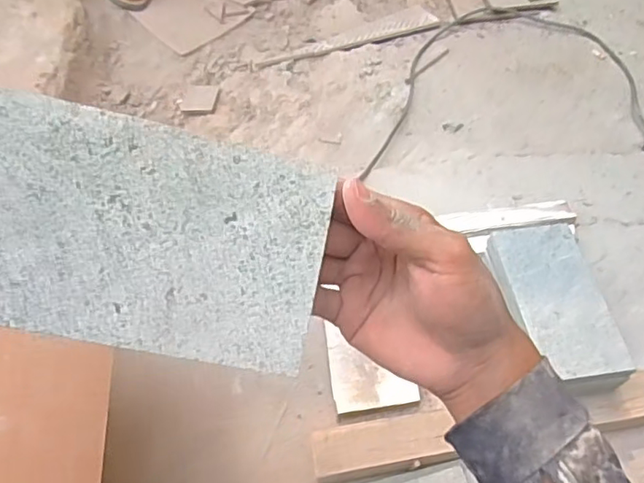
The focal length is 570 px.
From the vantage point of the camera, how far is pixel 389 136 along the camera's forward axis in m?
0.997

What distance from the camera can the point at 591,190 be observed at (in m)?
0.838

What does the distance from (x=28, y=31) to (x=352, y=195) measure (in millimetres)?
1111

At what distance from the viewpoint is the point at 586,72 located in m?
1.049

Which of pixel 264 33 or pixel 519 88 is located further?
pixel 264 33

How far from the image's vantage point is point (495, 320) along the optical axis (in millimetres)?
276

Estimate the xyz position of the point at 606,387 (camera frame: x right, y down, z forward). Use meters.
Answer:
(0.315, 0.162, 0.616)

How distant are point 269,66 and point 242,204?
3.089ft

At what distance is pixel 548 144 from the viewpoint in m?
0.932

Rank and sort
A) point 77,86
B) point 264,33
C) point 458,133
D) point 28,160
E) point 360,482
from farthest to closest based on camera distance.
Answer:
point 264,33 → point 77,86 → point 458,133 → point 360,482 → point 28,160

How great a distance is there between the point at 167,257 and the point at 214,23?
1.100 m

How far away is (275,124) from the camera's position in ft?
3.433

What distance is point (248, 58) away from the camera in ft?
3.840

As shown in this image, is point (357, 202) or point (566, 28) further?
point (566, 28)

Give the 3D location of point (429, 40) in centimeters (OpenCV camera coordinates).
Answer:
(22.0, -40.9, 115.7)

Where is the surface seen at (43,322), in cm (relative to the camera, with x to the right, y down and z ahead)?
(-11.5, 3.3, 24.7)

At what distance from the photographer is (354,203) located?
261 mm

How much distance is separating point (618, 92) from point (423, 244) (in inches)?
36.82

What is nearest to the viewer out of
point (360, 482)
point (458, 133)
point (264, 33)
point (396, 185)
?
point (360, 482)

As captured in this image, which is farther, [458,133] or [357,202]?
[458,133]

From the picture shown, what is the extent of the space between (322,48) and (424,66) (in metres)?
0.214

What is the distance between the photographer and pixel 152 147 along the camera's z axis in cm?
26.1
